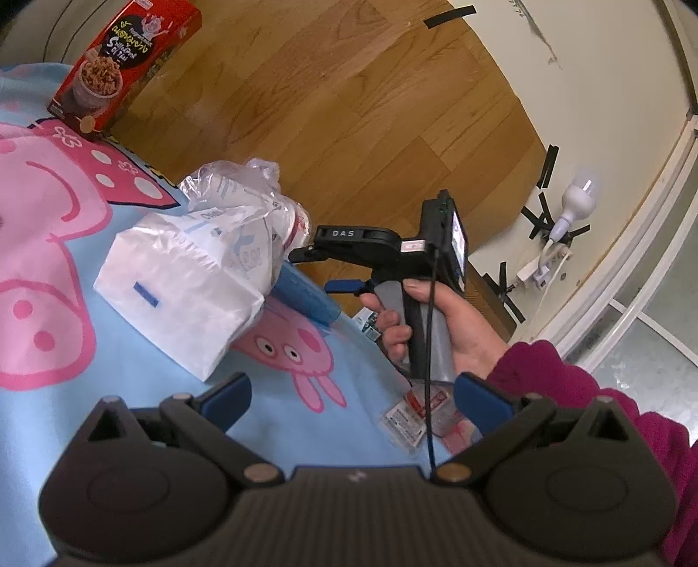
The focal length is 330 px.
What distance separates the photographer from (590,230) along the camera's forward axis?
0.714m

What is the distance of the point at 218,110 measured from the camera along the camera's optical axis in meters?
0.392

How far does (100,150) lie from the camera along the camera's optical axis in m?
0.234

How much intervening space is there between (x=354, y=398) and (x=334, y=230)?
161 millimetres

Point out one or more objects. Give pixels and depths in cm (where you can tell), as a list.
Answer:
- cloth (271,404): 19.6 cm
- red cereal box (126,65)

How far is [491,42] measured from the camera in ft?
1.398

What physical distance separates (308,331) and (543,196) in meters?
0.605

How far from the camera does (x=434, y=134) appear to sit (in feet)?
1.593

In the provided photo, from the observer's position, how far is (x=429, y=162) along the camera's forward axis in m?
0.508

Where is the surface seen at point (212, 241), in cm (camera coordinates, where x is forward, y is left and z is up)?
(14.3, 6.9, 2.7)

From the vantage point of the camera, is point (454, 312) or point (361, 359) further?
point (361, 359)

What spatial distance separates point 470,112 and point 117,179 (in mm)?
539

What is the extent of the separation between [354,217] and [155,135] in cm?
35.1

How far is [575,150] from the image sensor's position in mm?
582

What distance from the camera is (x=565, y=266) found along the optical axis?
2.438 feet

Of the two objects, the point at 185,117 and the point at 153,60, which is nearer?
the point at 153,60

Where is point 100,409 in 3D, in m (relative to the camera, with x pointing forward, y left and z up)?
(0.070, 0.076, -0.033)

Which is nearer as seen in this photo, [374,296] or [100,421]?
[100,421]
